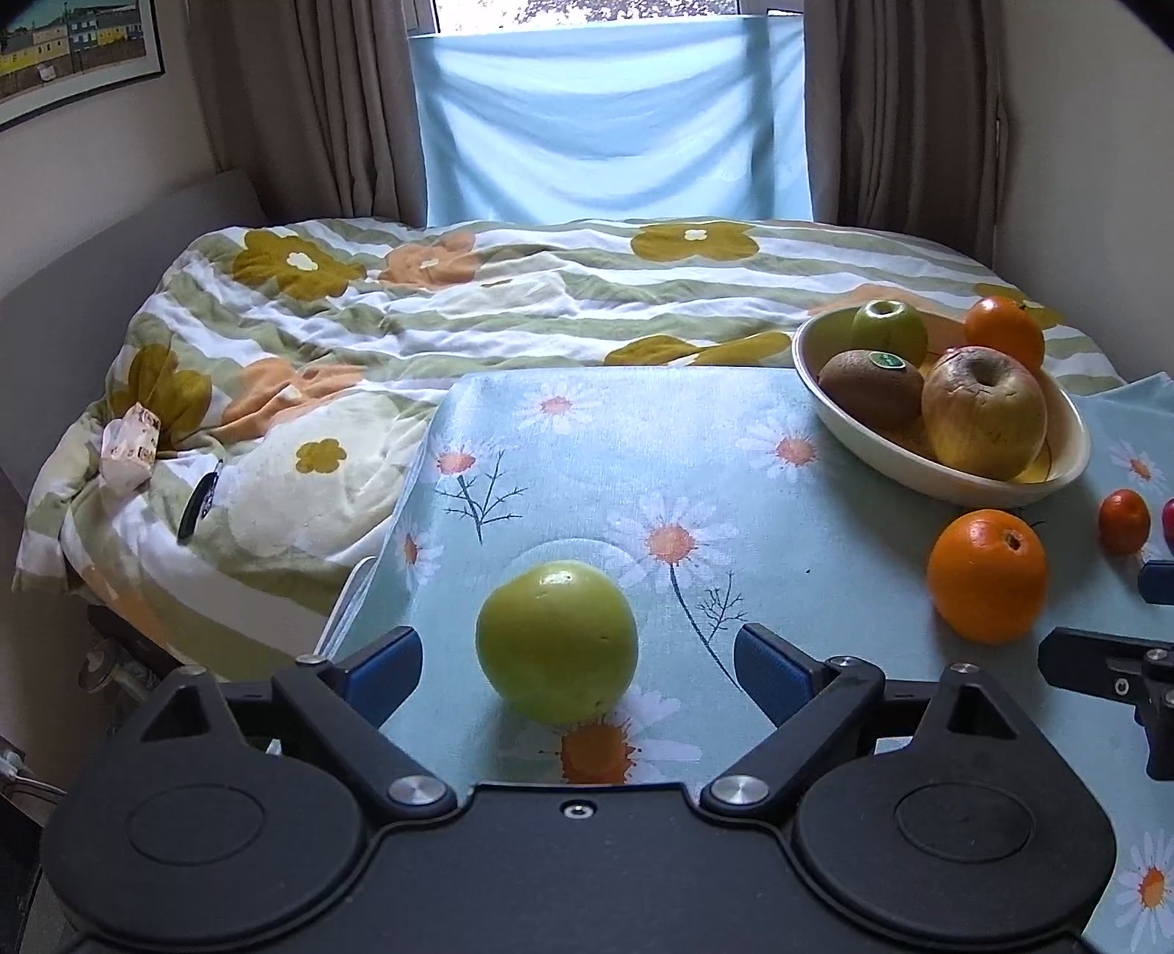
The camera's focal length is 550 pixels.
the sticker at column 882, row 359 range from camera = 26.2 cm.
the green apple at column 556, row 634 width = 5.1 cm.
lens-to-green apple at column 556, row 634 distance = 16.4 cm.
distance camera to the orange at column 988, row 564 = 16.3 cm.
